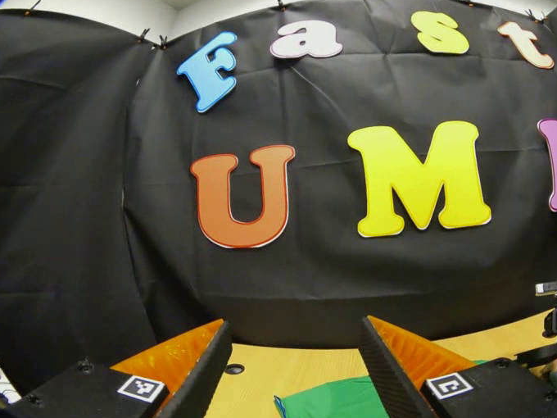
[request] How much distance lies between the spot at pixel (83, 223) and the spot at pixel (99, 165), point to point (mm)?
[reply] Approximately 212 mm.
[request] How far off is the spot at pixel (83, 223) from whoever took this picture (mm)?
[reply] Approximately 607 mm.
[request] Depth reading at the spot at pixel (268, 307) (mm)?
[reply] 615 mm or so.
